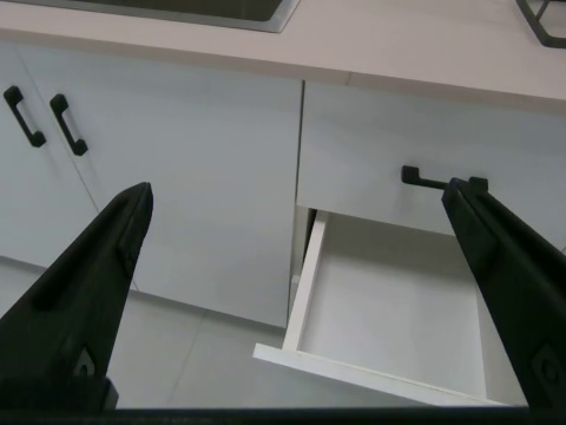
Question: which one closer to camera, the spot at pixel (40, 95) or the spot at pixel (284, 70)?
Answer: the spot at pixel (284, 70)

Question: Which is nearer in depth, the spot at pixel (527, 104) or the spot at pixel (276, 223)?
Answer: the spot at pixel (527, 104)

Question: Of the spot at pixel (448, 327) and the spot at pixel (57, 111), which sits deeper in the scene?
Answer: the spot at pixel (448, 327)

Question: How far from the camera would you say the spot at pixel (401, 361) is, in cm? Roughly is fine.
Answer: 61 centimetres

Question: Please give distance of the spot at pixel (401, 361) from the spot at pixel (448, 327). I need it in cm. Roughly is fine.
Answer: 11 centimetres

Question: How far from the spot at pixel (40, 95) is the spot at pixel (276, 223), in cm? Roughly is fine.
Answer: 39 centimetres

